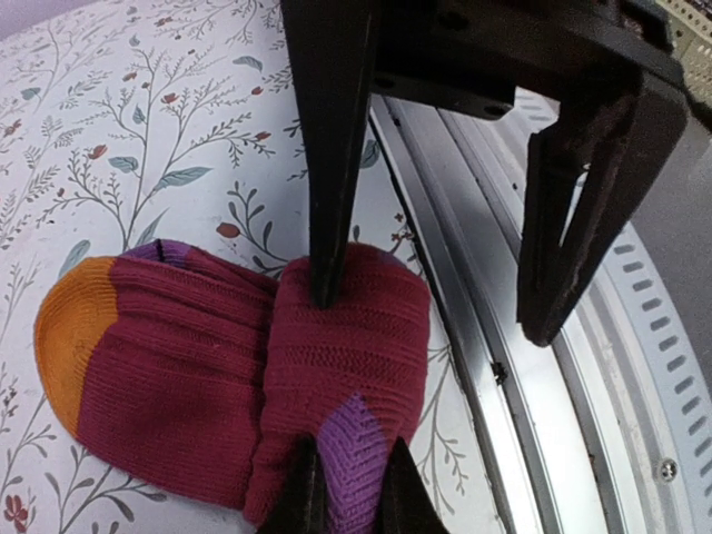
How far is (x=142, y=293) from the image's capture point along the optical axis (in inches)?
4.51

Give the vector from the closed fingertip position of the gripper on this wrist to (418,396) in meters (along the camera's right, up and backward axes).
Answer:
(0.017, 0.016, -0.002)

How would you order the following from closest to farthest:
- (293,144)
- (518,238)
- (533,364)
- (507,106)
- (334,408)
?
(334,408) < (507,106) < (533,364) < (518,238) < (293,144)

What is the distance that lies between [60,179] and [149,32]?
176 mm

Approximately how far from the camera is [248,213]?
6.31 inches

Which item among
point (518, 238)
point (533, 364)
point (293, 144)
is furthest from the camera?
point (293, 144)

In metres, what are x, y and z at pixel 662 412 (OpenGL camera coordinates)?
(0.136, -0.066, -0.119)

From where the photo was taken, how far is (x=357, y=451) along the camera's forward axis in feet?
0.243

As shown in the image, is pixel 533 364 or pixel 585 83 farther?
pixel 533 364

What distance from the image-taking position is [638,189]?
0.244 ft

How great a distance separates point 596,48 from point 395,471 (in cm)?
10.5

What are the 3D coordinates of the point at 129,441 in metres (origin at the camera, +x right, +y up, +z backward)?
(-0.073, -0.058, -0.099)

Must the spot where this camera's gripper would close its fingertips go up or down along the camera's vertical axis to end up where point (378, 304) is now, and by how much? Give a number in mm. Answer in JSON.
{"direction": "up", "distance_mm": 41}

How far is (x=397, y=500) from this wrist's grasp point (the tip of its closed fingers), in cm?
3.2

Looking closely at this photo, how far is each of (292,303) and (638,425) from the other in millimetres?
148

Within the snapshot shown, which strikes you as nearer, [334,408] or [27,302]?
[334,408]

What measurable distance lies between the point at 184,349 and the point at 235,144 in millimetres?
115

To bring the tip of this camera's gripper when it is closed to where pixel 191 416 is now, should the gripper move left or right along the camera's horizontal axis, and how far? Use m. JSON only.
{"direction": "left", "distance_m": 0.050}

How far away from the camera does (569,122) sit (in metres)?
0.098

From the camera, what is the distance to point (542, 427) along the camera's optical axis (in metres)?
0.120

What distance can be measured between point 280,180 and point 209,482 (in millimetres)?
128

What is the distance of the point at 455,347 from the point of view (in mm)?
137

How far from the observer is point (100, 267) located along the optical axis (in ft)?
0.380

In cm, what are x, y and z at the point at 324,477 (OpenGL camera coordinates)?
(-0.6, -4.6, -7.2)

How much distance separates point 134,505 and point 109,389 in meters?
0.043

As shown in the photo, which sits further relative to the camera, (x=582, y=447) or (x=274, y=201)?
(x=274, y=201)

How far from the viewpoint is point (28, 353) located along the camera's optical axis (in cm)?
11.8
